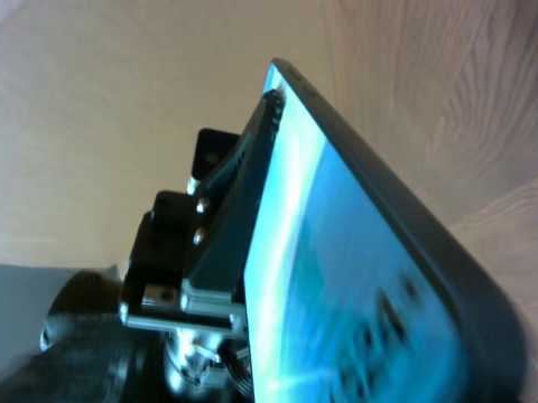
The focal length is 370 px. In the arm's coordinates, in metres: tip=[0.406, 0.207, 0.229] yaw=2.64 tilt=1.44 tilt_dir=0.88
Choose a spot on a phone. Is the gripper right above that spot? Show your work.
Phone: pixel (383, 324)
Going straight down, the gripper lands at: (323, 280)
Error right in the picture ≈ 0.002 m
Error up in the picture ≈ 0.024 m, after correcting for the viewing angle (in raw pixels, the point is below the landing spot)
Picture right, in the arm's axes = (cos(yaw), sin(yaw)) = (cos(2.64), sin(2.64)) = (-0.877, 0.481)
Picture up, in the arm's axes = (-sin(yaw), cos(yaw)) = (-0.481, -0.877)
Move = error right × picture right + error up × picture up = 0.002 × (-0.877, 0.481) + 0.024 × (-0.481, -0.877) = (-0.013, -0.020) m
Goal = tip + move = (0.406, 0.207) + (-0.013, -0.020) = (0.393, 0.187) m
Distance to move = √((-0.013)² + (-0.020)²) = 0.024 m
Lined up (within 0.02 m)? 0.024 ≥ 0.02, so no
